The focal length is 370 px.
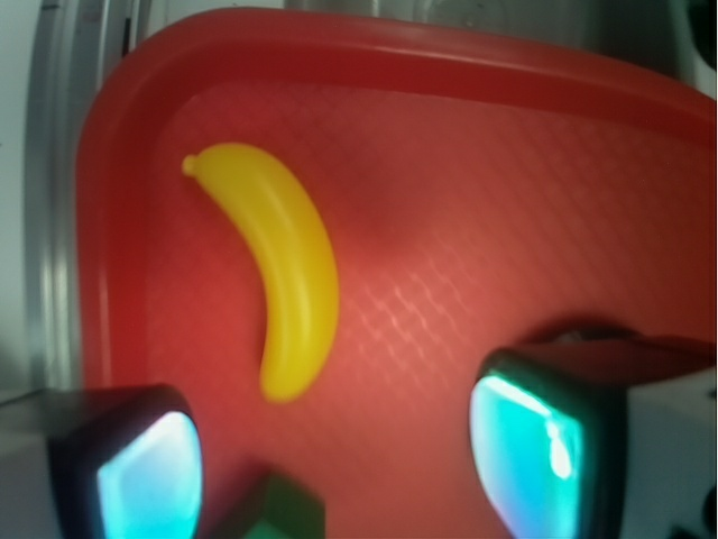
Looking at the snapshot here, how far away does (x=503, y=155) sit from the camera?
5.26 inches

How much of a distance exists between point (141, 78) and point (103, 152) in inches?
1.03

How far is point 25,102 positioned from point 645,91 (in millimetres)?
224

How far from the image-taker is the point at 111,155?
0.114 meters

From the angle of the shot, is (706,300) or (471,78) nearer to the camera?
(471,78)

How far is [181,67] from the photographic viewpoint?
0.114m

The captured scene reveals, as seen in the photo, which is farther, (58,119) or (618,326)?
(618,326)

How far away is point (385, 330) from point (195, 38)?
0.117 meters

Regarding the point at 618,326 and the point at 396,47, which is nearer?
the point at 396,47

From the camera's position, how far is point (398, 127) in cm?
13.0

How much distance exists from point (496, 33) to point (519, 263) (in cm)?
8.6

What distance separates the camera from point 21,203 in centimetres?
12.5

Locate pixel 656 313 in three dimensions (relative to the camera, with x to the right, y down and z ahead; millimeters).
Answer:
(134, 17, 147)

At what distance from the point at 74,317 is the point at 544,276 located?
178 millimetres

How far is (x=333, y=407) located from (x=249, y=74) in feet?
0.407

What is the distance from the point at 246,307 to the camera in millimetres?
136

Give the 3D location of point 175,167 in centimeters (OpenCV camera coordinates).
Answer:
(-5.7, -3.7, 12.6)

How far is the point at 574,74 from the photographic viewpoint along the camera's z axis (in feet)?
0.392

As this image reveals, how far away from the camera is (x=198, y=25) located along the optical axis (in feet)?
0.361

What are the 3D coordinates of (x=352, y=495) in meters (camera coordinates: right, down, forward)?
(0.005, 0.091, 0.150)

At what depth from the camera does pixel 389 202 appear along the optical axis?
134 mm
